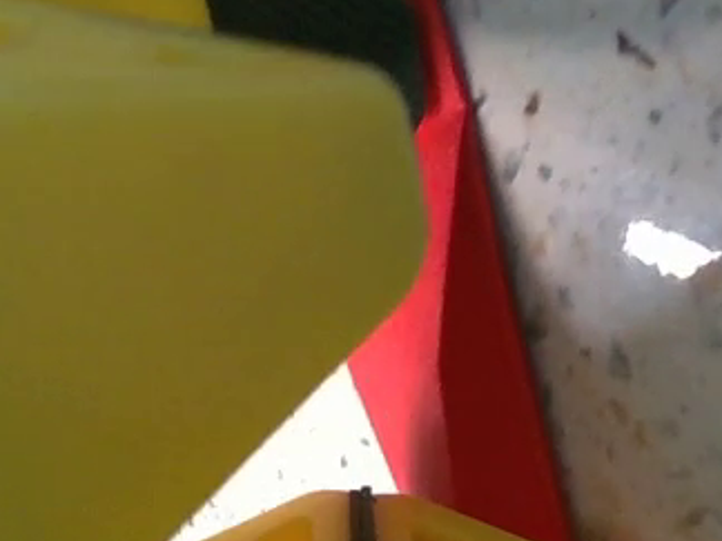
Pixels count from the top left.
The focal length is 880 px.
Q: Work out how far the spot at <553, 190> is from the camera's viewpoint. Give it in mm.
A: 81 mm
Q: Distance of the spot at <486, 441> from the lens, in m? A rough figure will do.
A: 0.10 m
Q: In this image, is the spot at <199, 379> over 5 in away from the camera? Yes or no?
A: no
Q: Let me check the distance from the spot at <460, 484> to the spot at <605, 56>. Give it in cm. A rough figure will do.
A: 5 cm
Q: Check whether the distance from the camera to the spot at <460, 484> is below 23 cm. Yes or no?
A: yes
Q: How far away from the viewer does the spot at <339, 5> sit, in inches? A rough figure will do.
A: 3 in
